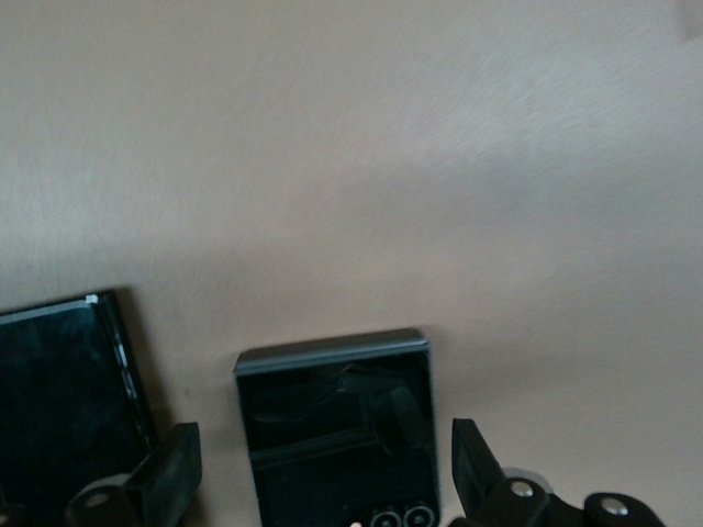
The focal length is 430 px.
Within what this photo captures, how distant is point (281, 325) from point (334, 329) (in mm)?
21

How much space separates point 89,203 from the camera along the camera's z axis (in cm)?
15.1

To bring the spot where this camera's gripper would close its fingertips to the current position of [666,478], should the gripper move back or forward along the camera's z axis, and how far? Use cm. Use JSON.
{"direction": "forward", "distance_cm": 2.6}

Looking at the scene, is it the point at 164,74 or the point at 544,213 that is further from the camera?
the point at 544,213

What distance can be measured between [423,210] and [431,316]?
42mm

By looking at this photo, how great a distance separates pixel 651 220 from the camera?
173 millimetres

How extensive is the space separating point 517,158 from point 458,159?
0.93 inches

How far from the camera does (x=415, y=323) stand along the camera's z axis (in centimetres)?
17.0

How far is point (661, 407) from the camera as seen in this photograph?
0.608 ft

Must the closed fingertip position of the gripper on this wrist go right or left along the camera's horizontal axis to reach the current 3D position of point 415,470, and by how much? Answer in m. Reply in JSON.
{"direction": "right", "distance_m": 0.034}

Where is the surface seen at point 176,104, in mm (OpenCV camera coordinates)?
(-63, -58, 149)

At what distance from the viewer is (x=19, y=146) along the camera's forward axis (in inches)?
5.74

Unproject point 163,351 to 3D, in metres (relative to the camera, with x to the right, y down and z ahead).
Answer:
(-0.073, 0.032, 0.162)

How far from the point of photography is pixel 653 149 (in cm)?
16.9

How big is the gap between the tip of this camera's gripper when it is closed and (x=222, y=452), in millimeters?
45

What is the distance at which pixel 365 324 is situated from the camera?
169 millimetres

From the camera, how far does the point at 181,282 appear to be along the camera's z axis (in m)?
0.158

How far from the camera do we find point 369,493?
165 millimetres

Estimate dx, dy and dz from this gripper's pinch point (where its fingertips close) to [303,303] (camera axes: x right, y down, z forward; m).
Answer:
(-0.009, -0.049, 0.000)

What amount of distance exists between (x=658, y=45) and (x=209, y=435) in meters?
0.233

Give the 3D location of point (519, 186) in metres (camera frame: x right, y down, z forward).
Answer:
(0.064, -0.032, 0.166)

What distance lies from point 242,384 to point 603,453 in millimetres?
159

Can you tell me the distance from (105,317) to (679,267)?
227mm
